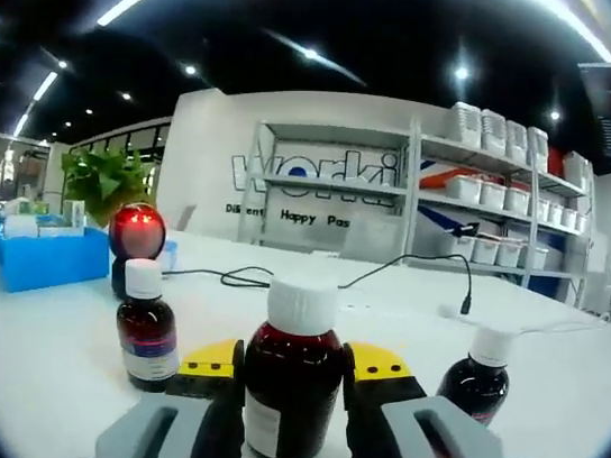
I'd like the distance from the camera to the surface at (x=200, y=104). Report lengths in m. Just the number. 2.68
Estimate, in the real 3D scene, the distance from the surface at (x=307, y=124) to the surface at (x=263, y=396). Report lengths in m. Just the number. 2.32
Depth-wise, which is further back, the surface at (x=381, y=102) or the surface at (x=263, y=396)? surface at (x=381, y=102)
